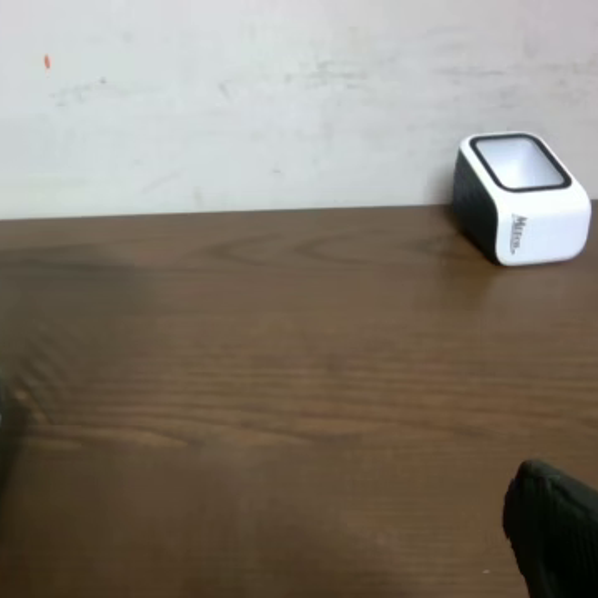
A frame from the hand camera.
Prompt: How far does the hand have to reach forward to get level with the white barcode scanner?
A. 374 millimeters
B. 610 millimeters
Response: A. 374 millimeters

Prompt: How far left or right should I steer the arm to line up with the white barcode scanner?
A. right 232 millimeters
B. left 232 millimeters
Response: A. right 232 millimeters

